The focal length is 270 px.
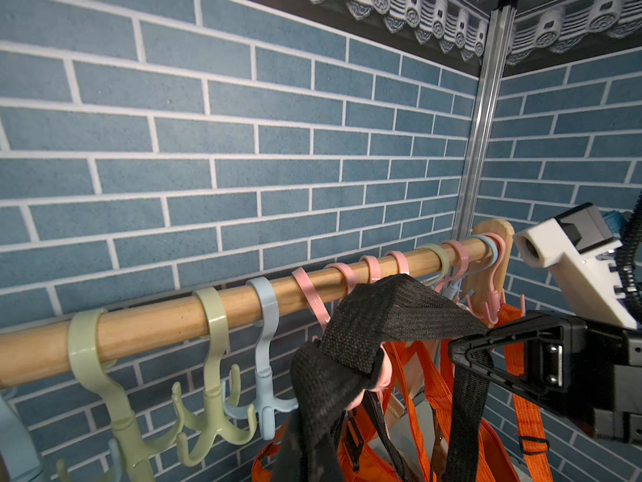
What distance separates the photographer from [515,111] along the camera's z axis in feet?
2.09

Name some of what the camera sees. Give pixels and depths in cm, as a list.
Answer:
- wooden rail (162, 326): 16.9 cm

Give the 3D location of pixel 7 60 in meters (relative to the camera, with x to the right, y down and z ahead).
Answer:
(-0.270, -0.146, 0.225)

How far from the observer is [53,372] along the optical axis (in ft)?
0.46

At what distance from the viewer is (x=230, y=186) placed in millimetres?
363

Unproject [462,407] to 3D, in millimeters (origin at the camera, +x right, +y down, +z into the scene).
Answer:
(116, 128, 222)

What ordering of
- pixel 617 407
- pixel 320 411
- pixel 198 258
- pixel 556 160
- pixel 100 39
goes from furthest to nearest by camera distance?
pixel 556 160, pixel 198 258, pixel 100 39, pixel 617 407, pixel 320 411

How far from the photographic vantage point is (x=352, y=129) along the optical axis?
1.522 ft

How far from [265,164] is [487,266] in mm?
325

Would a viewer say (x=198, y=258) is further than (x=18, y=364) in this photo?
Yes

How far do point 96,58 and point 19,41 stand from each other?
5.3 centimetres

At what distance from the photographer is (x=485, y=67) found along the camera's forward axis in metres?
0.64

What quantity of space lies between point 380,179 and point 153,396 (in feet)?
1.67

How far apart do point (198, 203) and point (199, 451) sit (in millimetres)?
255

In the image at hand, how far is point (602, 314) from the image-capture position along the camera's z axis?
0.20 metres

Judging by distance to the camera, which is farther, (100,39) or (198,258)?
(198,258)

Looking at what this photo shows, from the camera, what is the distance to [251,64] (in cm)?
34.4

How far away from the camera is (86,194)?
0.28 meters
